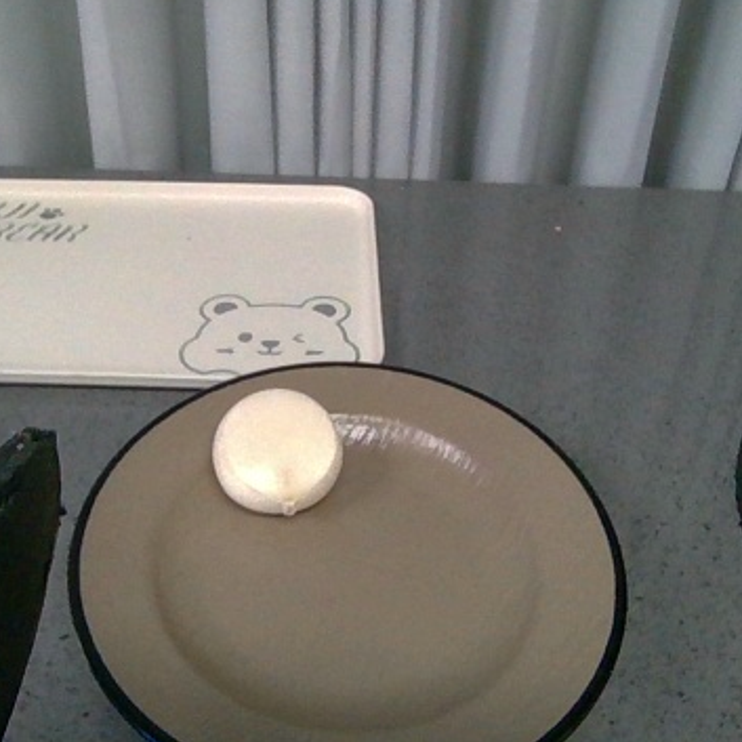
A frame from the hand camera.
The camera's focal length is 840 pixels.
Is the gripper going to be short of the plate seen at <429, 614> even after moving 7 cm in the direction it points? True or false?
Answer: True
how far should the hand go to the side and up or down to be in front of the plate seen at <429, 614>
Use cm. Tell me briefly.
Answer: You'd go 4.0 cm to the right and 22.7 cm down.
